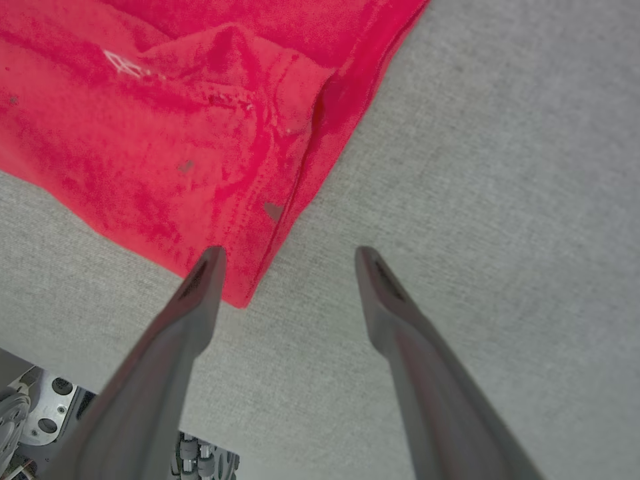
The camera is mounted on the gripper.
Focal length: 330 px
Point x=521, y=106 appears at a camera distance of 135 millimetres.
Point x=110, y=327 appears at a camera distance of 154 millimetres.
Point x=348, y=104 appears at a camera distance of 126 millimetres.
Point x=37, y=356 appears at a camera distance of 167 millimetres.
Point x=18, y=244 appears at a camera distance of 138 millimetres.
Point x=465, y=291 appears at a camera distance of 152 millimetres.
